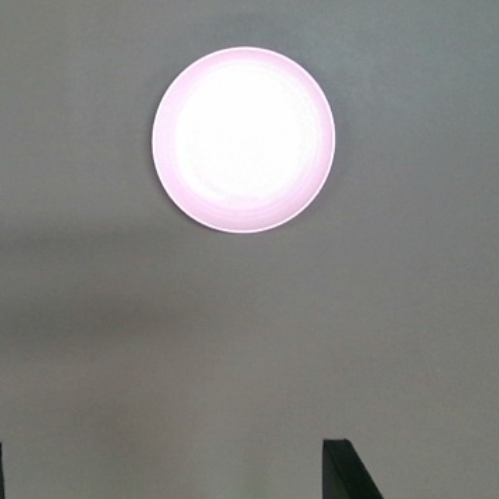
Q1. Give me the width of the pink plate, please. I need it in centimetres. Roughly is fine. Return JSON.
A1. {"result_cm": 20}

Q2. What depth would a depth sensor at the camera report for the pink plate? I need it in centimetres. Roughly is fine. Return JSON.
A2. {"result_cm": 60}

